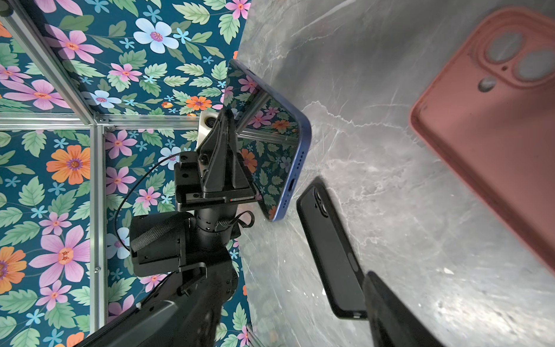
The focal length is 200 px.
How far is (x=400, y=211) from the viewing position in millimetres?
167

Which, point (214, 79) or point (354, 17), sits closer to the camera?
point (354, 17)

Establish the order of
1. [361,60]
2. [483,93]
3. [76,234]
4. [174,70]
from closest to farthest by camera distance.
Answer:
1. [483,93]
2. [361,60]
3. [174,70]
4. [76,234]

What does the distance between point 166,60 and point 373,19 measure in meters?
0.568

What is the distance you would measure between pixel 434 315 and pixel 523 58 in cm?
17.2

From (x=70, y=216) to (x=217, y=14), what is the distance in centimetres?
69.8

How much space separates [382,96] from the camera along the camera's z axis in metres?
0.170

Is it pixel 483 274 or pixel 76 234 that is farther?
pixel 76 234

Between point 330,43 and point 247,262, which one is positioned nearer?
point 330,43

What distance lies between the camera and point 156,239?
0.852ft

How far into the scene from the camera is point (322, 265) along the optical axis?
277 mm

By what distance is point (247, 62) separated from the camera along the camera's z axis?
0.461 metres

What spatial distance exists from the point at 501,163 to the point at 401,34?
0.368ft

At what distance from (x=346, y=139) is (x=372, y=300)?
159 mm

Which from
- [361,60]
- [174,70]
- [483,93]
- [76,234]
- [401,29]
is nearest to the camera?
[483,93]

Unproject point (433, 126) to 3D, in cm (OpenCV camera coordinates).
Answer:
(11.1, -3.1, 13.4)

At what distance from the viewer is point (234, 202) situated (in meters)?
0.251

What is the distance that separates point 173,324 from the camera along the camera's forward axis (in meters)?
0.065

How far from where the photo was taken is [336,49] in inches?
8.34

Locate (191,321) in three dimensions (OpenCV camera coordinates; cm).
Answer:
(-2.8, 4.5, 6.8)

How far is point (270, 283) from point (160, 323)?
1.410 ft

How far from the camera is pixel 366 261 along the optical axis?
208mm

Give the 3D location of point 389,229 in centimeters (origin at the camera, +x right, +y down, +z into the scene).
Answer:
(10.4, 4.8, 17.8)
